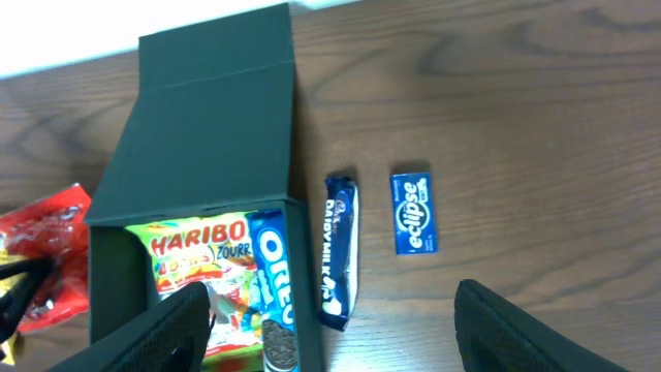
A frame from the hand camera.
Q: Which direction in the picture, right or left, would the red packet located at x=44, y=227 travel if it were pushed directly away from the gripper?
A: Left
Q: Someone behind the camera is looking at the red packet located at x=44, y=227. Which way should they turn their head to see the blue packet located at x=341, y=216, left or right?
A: Right
